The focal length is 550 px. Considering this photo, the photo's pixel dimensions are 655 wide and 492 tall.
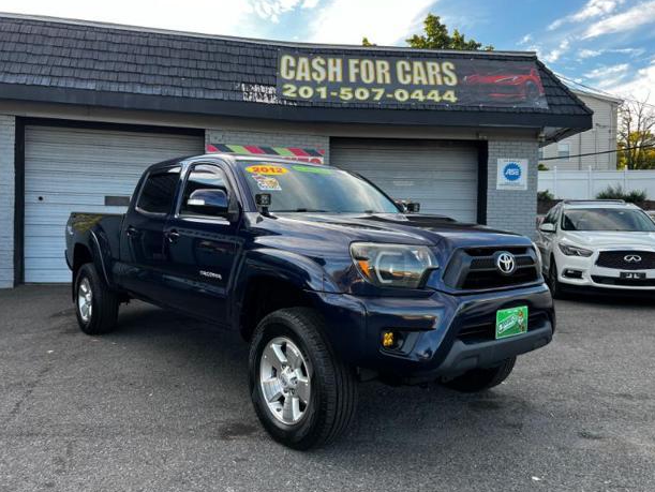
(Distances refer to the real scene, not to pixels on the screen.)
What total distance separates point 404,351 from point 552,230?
7.27 m

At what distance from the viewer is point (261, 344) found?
11.2ft

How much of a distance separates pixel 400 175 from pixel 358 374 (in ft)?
27.7

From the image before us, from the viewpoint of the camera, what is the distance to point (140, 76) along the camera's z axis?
942cm

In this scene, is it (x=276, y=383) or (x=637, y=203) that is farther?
(x=637, y=203)

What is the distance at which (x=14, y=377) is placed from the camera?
4.51 metres

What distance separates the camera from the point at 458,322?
2.91 m

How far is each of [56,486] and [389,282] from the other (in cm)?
201

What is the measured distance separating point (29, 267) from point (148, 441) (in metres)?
7.77

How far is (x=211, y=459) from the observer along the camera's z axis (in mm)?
3085

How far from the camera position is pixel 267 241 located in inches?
138

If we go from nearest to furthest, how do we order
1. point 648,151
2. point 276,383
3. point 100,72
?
point 276,383 < point 100,72 < point 648,151

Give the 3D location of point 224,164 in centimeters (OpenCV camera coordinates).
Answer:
(-79, -63, 420)

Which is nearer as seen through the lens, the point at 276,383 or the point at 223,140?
the point at 276,383

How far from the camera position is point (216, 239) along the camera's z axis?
396cm

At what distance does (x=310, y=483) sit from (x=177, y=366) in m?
2.45

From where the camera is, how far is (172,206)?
466cm

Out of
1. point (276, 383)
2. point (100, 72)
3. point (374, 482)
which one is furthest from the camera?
point (100, 72)

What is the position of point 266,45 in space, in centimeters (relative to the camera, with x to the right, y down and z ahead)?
(-116, -382, 1040)

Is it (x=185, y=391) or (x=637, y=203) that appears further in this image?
(x=637, y=203)

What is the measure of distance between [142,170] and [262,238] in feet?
24.5

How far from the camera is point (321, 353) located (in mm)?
3004

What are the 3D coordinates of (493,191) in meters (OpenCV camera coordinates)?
(3.28, -1.08, 10.80)
